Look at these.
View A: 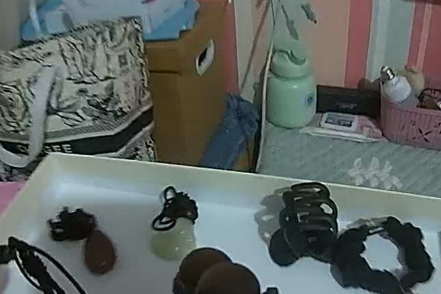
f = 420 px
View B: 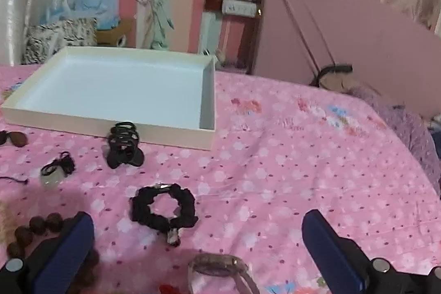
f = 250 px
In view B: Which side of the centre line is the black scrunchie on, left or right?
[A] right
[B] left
B
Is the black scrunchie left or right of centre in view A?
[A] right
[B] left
A
